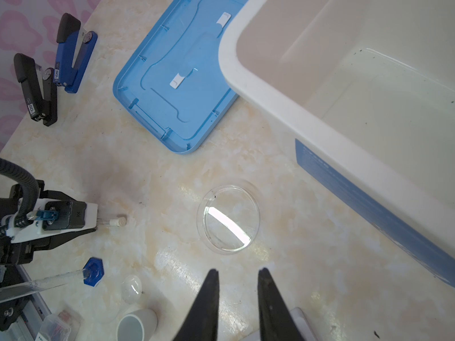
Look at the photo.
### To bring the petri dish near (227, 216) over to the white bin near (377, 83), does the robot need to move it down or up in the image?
up

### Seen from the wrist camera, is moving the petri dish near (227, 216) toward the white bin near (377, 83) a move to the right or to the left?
right

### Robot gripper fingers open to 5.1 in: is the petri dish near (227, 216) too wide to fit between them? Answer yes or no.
No.

